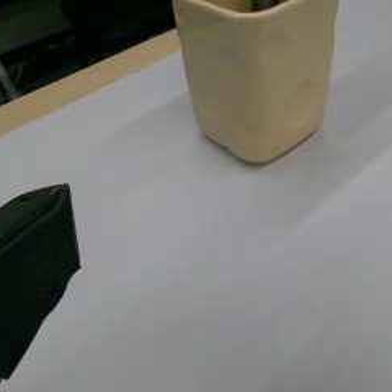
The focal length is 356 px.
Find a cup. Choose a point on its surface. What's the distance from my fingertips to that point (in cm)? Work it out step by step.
Where the fingertips would meet: at (257, 202), depth ≈ 11.2 cm
Cup: at (258, 74), depth ≈ 20.0 cm
Ahead = object depth - fingertip depth = 20.0 - 11.2 = 8.8 cm
Right of the fingertips ≈ 0.9 cm
Down from the fingertips ≈ -7.1 cm
Total distance = √(ahead² + right² + down²) = √(8.8² + 0.9² + (-7.1)²) = 11.3 cm
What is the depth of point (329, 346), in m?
0.172
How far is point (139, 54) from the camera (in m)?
0.443
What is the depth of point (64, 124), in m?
0.323
